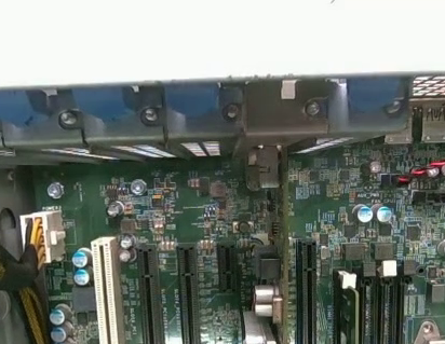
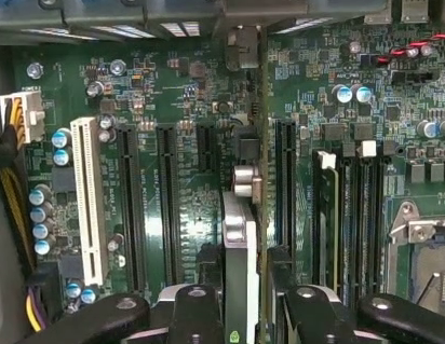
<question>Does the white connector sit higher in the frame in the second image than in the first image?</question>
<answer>Yes.</answer>
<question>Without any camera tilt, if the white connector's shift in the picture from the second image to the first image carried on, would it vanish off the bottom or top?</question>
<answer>Bottom.</answer>
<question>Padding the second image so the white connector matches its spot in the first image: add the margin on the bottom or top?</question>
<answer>Top.</answer>
